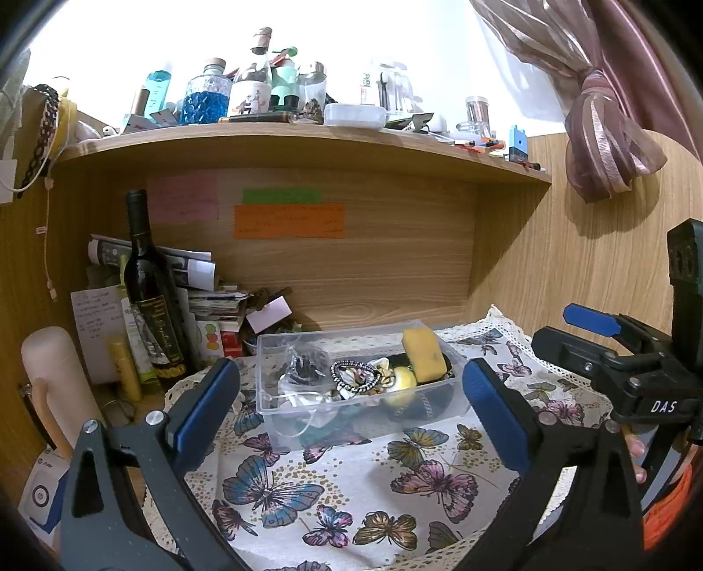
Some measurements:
Find the depth of the butterfly cloth located at [352, 492].
20.4cm
Please tell me the depth of the dark wine bottle located at [150, 299] as seen from the camera.
25.7cm
Given the yellow sponge located at [424, 354] and the crowded shelf located at [308, 136], return the one closer to the camera.
the crowded shelf
